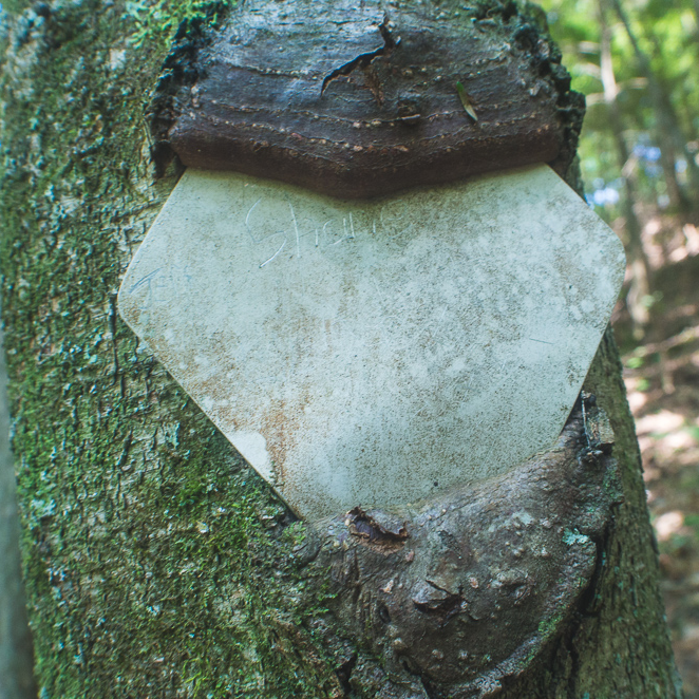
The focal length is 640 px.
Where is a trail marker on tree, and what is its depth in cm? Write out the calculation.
Pixel: (376, 325)
Endpoints: (123, 317), (604, 325)
Span in the image = sqrt((604 - 123)^2 + (325 - 317)^2) = 481 px
Actual span: about 21.0 cm
Depth = focal length * actual span / span in the image = 640 * 21.0 / 481 = 27.9 cm
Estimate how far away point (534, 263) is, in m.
0.29
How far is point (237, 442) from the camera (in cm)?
27.4
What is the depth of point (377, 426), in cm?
27.8
